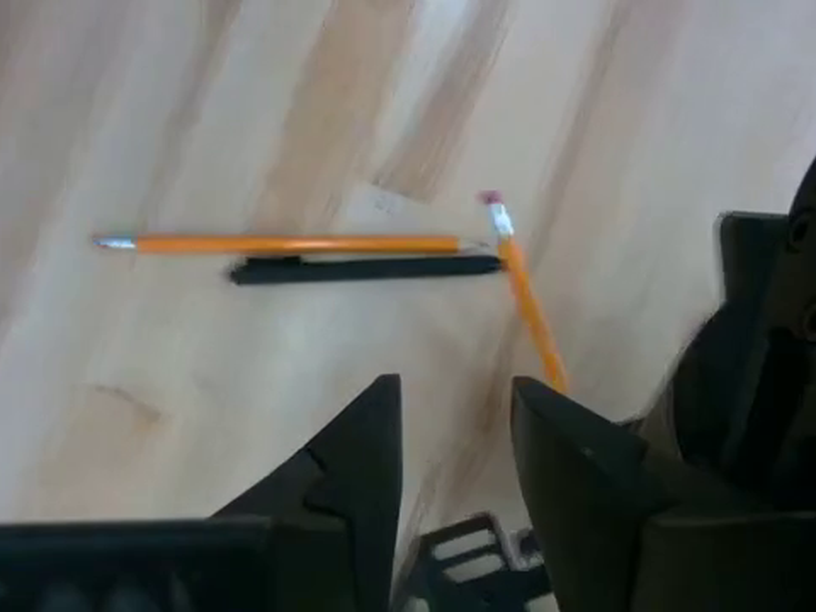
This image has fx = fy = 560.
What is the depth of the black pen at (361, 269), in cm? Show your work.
Actual span ≈ 13.4 cm
Endpoints: (230, 271), (500, 267)
Span in the image = √((500 − 230)² + (271 − 267)²) = 270 px
Depth = focal length × actual span ÷ span in the image = 560 × 13.4 ÷ 270 = 27.8 cm
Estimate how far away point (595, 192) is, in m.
0.288
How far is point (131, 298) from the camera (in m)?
0.269
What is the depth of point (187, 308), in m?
0.271
